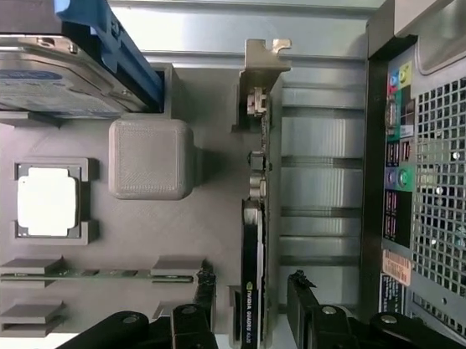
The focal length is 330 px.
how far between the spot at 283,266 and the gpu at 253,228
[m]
0.098 metres
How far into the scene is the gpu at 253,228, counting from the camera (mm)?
180 millimetres
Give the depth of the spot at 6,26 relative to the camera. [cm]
10.5 centimetres
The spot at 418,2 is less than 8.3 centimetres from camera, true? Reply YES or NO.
NO
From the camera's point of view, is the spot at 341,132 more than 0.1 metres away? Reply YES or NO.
YES
